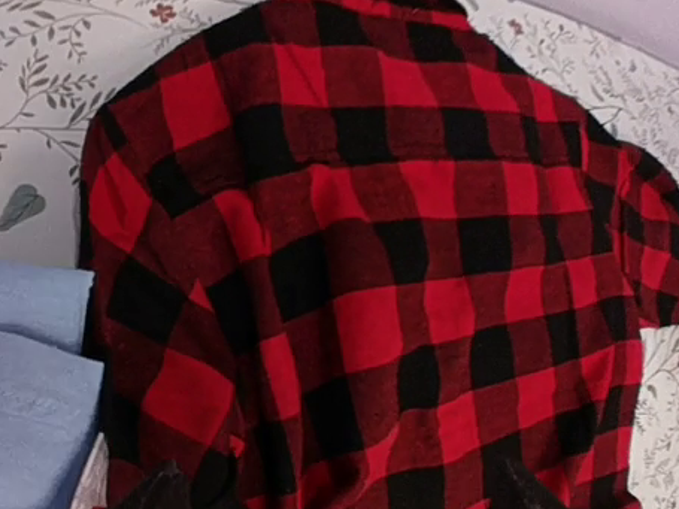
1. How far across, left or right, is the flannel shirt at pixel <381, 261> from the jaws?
I'd say 0.023m right.
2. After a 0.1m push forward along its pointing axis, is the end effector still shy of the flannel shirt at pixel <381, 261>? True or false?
True.
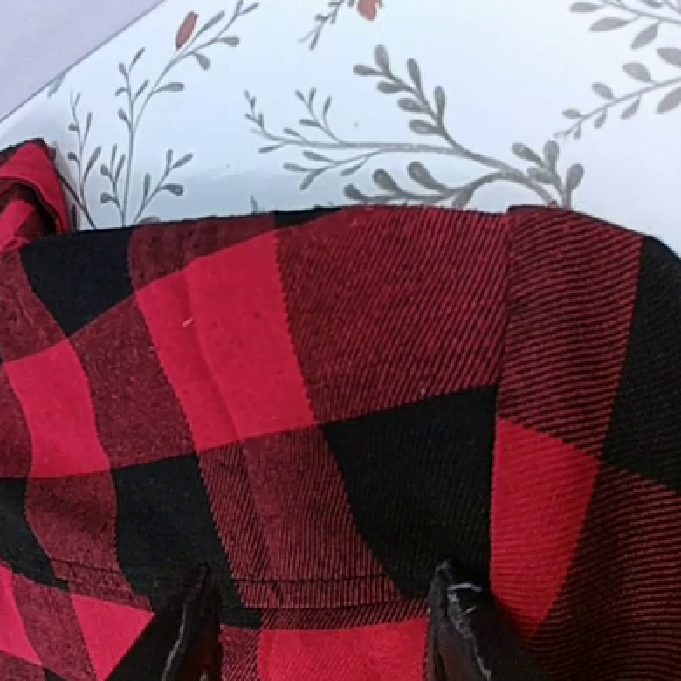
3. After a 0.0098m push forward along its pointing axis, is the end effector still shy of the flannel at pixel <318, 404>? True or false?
True.
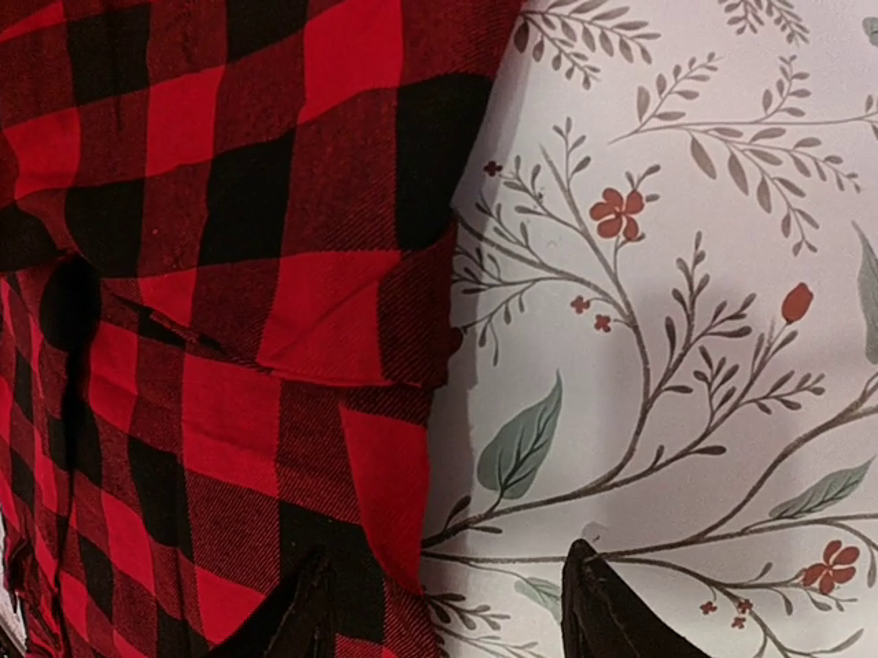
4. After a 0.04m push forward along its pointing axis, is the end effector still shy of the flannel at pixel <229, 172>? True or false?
True.
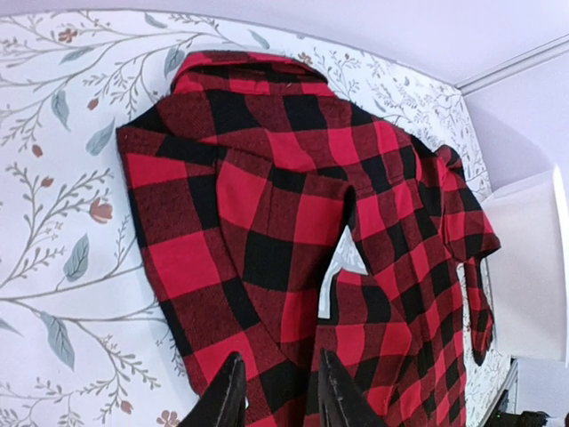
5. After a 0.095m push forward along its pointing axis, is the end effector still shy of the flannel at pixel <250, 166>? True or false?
True.
